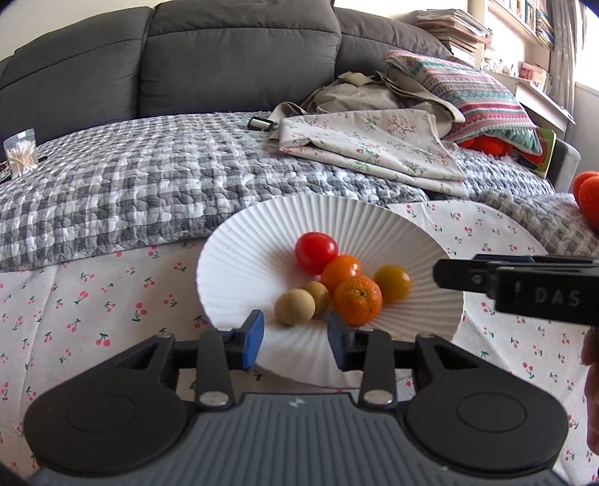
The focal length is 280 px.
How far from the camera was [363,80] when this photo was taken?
0.629 m

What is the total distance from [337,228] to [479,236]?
0.677ft

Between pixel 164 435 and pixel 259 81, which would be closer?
pixel 164 435

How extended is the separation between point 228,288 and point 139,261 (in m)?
0.123

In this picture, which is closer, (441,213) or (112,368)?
(112,368)

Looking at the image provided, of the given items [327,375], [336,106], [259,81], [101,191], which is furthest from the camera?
[259,81]

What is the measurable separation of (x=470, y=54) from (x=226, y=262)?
137.2 centimetres

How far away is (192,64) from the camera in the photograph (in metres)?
0.600

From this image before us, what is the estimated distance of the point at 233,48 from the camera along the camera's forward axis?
0.609m

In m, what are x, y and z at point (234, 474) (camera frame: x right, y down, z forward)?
(-0.011, 0.041, 0.038)

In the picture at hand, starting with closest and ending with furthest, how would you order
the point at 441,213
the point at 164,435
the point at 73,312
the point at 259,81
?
the point at 164,435 → the point at 73,312 → the point at 441,213 → the point at 259,81

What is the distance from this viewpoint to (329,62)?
0.695 m

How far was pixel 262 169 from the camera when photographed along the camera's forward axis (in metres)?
0.335

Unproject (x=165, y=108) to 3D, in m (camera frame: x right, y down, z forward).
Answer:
(-0.354, -0.391, 0.631)

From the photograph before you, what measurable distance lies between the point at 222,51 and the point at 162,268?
675 mm

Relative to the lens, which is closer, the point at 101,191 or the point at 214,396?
the point at 214,396

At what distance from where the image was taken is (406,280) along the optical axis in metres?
0.211

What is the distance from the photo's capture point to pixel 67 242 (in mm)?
239

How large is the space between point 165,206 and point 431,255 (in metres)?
0.278

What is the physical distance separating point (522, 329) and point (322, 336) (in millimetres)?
216

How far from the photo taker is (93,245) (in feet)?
0.820

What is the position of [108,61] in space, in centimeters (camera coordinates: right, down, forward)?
(-54.3, -55.2, 52.5)

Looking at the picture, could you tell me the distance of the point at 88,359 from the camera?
166 mm
